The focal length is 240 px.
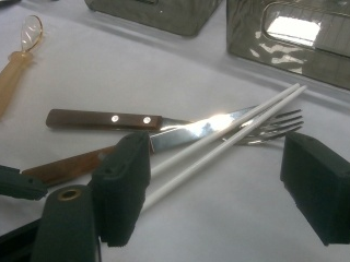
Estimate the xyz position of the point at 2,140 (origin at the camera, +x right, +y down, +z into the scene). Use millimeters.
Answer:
(-146, 8, 215)

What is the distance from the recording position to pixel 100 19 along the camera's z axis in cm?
28.5

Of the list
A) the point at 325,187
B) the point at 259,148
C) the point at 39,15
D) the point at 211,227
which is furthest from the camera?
the point at 39,15

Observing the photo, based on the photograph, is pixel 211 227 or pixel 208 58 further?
pixel 208 58

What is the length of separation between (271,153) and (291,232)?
55mm

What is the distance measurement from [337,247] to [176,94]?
0.524 ft

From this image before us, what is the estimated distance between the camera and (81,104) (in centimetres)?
22.2

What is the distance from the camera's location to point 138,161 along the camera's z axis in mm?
83

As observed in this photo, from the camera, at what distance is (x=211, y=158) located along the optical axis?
0.573ft

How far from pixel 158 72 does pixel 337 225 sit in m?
0.193

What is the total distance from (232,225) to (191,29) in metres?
0.185

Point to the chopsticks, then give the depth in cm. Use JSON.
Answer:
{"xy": [247, 116], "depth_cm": 18.0}

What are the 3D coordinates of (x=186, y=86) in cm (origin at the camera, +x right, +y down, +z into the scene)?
(1.1, -4.0, 21.4)

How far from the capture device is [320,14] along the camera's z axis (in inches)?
5.92

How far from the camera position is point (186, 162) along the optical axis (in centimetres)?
17.7

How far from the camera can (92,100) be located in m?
0.222

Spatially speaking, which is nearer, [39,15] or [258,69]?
[258,69]

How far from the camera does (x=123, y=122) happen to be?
192 mm
